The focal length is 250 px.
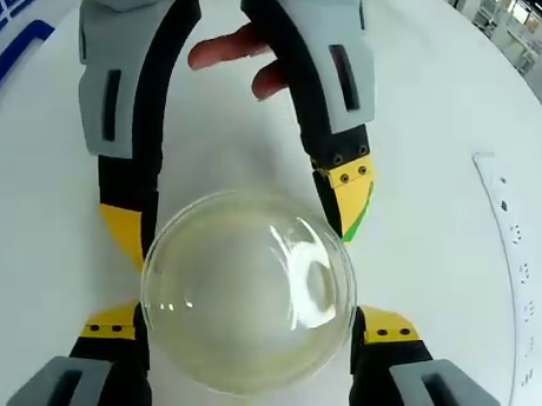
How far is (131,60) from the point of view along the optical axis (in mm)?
68

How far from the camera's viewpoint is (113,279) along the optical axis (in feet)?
0.404

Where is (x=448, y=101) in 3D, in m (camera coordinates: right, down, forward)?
(0.209, -0.113, 0.219)

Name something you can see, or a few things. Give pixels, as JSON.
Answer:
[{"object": "strip", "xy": [514, 254]}]

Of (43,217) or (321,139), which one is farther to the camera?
(43,217)

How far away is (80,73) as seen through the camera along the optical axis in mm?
194

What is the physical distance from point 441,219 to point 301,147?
0.121m

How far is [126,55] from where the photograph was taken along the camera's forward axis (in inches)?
2.60

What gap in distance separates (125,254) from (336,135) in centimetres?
13.4

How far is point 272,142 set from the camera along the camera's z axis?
0.557 feet

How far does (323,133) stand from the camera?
0.105 meters

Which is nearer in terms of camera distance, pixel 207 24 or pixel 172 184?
pixel 172 184

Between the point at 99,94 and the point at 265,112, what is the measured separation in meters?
0.128

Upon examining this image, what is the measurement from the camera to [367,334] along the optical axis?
79mm

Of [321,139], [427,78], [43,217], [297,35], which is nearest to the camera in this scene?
[297,35]

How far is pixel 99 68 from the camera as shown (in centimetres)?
6.6

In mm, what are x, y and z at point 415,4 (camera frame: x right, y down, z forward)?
(368, -476, 386)
